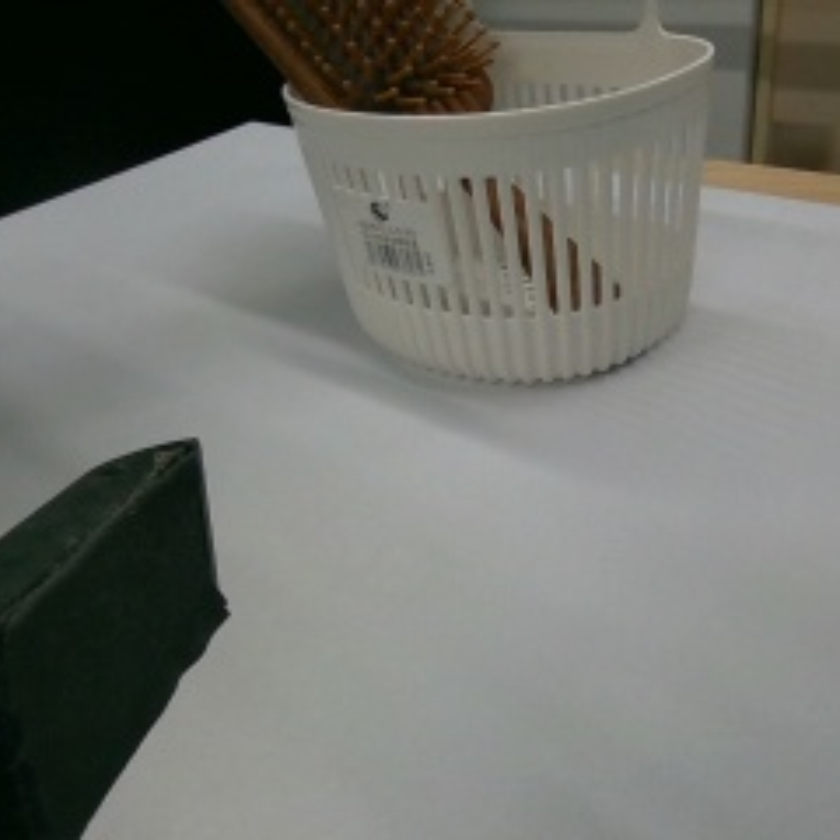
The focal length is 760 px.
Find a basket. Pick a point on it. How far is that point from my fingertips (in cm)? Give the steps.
Where the fingertips would meet: at (555, 463), depth ≈ 11.2 cm
Basket: at (509, 215), depth ≈ 24.1 cm
Ahead = object depth − fingertip depth = 24.1 − 11.2 = 12.9 cm
Right of the fingertips ≈ -0.4 cm
Down from the fingertips ≈ -7.1 cm
Total distance = √(ahead² + right² + down²) = √(12.9² + (-0.4)² + (-7.1)²) = 14.7 cm
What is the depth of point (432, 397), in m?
0.290
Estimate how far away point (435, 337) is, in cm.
28.1
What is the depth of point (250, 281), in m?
0.393
